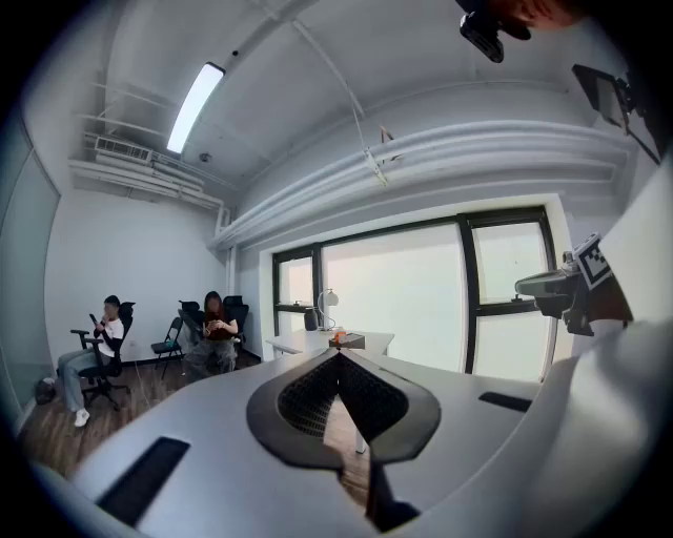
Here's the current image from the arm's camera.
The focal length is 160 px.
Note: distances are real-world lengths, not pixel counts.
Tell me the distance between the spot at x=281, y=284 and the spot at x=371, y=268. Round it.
155 centimeters.

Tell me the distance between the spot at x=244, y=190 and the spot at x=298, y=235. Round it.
190 centimeters.

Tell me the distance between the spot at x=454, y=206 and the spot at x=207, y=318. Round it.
286 centimeters.

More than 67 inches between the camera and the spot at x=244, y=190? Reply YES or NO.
YES.

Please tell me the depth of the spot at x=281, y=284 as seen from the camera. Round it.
255 centimeters.

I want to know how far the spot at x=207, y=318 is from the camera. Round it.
160 centimeters.

